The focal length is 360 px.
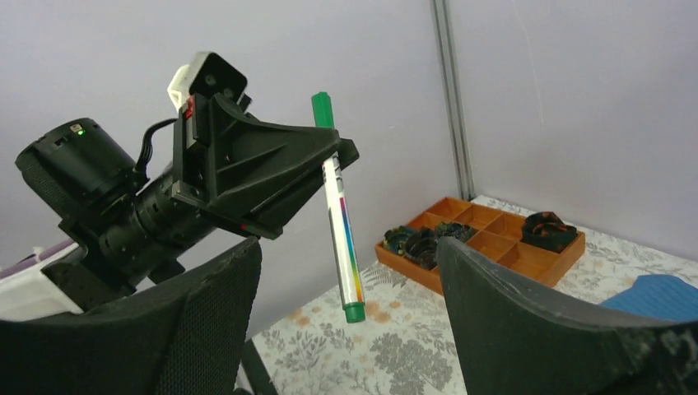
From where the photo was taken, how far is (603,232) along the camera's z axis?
0.743 meters

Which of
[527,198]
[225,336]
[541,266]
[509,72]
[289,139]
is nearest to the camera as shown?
[225,336]

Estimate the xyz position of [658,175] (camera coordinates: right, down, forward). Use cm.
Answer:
(53.3, -4.5, 61.4)

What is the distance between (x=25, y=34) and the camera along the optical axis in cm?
52.5

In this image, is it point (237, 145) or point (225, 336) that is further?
point (237, 145)

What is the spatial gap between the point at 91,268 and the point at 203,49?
489mm

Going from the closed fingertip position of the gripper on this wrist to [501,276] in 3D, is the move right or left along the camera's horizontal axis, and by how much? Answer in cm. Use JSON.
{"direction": "right", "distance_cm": 4.2}

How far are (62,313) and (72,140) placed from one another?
129 millimetres

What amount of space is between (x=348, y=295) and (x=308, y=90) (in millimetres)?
633

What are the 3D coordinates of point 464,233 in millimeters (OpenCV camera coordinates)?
(242, 68, 766)

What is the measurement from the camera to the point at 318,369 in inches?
24.86

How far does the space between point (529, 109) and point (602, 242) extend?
0.312 meters

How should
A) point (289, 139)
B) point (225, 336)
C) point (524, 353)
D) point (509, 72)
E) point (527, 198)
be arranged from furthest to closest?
point (527, 198), point (509, 72), point (289, 139), point (225, 336), point (524, 353)

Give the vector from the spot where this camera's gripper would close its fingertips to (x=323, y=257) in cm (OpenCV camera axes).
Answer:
(-6.6, 11.5, 69.1)

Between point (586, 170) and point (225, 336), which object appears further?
point (586, 170)

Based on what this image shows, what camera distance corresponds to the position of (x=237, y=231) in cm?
23.3

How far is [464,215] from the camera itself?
869 mm

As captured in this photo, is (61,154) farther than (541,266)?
No

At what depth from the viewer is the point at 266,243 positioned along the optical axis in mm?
761

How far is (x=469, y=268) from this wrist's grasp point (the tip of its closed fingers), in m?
0.053

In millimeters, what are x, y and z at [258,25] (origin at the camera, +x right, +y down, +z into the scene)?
(-174, -326, 653)

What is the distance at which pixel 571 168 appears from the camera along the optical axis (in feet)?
2.430

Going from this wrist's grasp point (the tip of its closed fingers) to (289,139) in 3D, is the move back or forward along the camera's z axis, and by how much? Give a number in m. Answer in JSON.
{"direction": "forward", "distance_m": 0.065}

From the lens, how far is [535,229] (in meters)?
0.712

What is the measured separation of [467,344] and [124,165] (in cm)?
26.6

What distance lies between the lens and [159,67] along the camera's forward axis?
611 mm

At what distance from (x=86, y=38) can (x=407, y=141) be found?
0.655m
